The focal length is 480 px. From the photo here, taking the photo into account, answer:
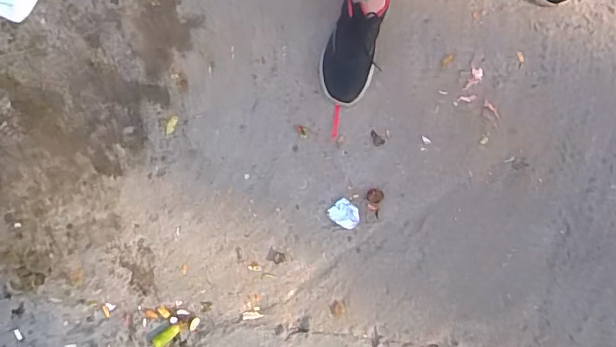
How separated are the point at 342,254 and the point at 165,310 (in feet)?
1.07

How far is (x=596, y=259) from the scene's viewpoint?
0.85 meters

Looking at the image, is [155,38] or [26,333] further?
[155,38]

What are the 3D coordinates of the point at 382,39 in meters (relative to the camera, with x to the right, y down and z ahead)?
(0.146, -0.262, 0.938)

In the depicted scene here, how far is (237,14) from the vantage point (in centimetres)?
97.8

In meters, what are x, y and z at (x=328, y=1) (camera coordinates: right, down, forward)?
(0.042, -0.349, 0.975)

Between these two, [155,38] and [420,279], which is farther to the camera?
[155,38]

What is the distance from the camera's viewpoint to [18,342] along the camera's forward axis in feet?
2.69

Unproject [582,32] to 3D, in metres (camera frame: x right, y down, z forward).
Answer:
(0.546, -0.280, 0.956)

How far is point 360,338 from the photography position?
0.82 metres

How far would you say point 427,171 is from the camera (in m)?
0.89

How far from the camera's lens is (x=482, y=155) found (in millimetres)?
897

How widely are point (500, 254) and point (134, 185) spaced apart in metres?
0.68

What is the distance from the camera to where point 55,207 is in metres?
0.89

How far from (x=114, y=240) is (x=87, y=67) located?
0.35 m

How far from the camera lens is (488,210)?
87.1 centimetres

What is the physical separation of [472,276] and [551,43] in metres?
0.49

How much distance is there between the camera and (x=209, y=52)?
957 millimetres

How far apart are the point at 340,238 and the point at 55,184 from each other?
53.7 centimetres

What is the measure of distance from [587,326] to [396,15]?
66.4cm

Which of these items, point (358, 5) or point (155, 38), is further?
point (155, 38)
